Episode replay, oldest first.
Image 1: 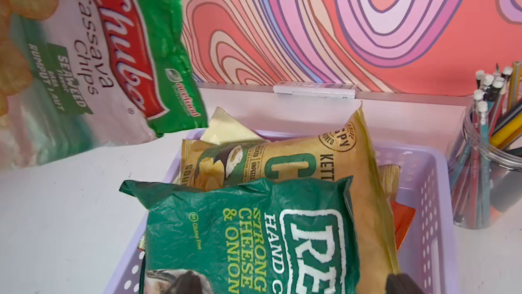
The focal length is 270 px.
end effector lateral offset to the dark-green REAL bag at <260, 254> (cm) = left: 3.4
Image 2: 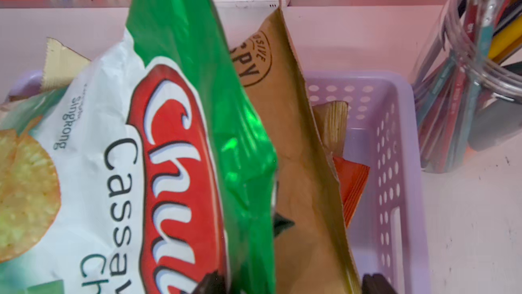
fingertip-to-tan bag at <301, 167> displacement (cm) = left: 0.0, up: 0.6, forward: 6.4
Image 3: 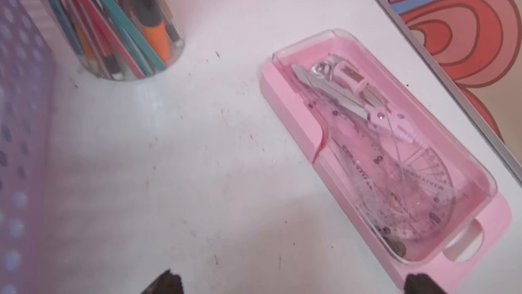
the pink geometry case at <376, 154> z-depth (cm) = 20.2
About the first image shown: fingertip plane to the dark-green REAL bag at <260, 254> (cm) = 9.7
